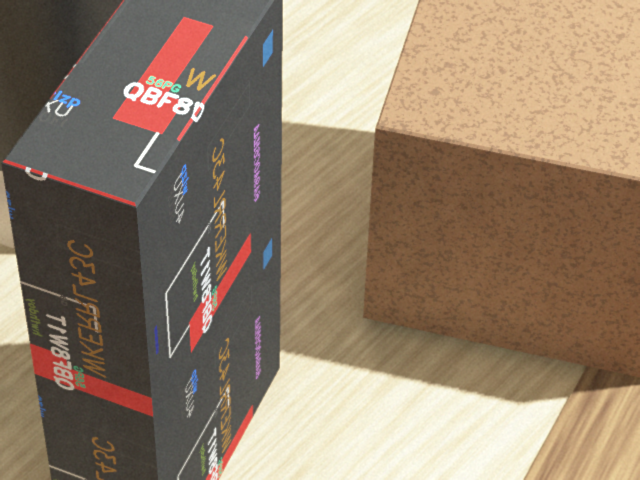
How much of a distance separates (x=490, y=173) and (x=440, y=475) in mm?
102

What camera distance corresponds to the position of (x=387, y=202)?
1.907ft

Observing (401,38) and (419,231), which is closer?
(419,231)

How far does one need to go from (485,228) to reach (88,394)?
0.481 feet

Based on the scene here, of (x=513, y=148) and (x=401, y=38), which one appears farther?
(x=401, y=38)

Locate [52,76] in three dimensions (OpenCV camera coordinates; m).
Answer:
(-0.086, -0.052, 0.582)

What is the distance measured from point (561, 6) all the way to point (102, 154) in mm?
209

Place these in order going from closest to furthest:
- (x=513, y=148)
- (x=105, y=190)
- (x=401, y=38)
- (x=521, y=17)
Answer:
(x=105, y=190)
(x=513, y=148)
(x=521, y=17)
(x=401, y=38)

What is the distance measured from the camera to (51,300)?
0.48m

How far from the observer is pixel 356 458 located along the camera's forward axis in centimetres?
59.3

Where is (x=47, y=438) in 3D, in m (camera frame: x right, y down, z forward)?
(-0.079, 0.058, 0.530)

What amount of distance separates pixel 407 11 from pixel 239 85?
0.27m

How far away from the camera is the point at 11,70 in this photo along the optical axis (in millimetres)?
581

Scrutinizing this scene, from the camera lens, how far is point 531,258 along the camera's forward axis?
583 millimetres

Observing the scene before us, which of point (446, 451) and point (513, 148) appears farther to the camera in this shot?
point (446, 451)

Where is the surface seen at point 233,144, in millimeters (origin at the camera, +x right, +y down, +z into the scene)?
(-23, -26, 490)

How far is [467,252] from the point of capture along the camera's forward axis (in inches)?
23.19

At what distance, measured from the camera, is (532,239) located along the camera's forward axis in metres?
0.58

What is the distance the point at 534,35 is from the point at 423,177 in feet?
0.20

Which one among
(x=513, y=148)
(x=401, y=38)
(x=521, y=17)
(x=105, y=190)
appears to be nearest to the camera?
(x=105, y=190)

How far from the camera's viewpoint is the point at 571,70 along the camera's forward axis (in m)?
0.58

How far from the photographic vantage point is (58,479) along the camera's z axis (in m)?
0.54
